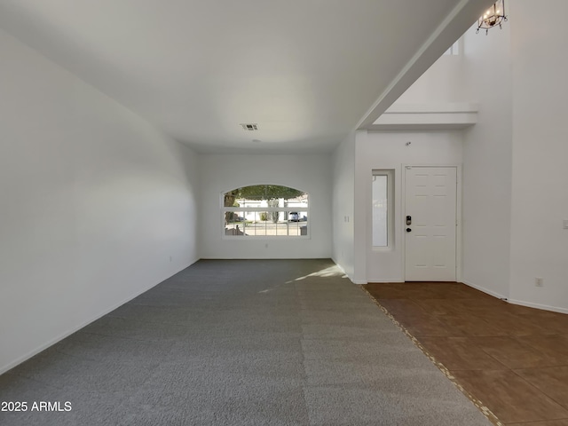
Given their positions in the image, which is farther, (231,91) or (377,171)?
(377,171)

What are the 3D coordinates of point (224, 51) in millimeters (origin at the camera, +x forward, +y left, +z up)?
(2135, 505, 1365)

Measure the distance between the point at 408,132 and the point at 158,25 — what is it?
3.87 meters

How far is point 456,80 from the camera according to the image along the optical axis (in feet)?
14.8

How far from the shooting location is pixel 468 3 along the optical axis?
159cm

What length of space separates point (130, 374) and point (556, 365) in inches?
134

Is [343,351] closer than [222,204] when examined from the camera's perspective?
Yes

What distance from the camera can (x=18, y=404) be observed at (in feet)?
5.35

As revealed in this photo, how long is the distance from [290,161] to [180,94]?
3652 millimetres

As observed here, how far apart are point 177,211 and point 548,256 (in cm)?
579

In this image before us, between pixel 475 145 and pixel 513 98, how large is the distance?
0.81 metres

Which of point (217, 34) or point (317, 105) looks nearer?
point (217, 34)

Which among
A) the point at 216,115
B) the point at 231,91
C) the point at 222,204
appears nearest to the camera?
the point at 231,91

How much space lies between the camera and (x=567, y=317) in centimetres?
296

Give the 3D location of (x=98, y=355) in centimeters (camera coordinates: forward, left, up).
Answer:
(218, 159, -123)

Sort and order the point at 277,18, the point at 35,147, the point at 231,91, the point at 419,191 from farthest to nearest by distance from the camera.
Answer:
the point at 419,191 > the point at 231,91 > the point at 35,147 > the point at 277,18

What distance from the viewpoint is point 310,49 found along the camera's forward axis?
2104 millimetres

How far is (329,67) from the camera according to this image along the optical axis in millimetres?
2379

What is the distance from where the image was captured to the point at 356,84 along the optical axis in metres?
2.71

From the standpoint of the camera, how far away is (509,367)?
79.7 inches

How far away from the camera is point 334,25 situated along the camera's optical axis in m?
1.83

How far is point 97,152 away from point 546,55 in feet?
18.1

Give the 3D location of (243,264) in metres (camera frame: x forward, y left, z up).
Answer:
(5.80, 0.92, -1.17)
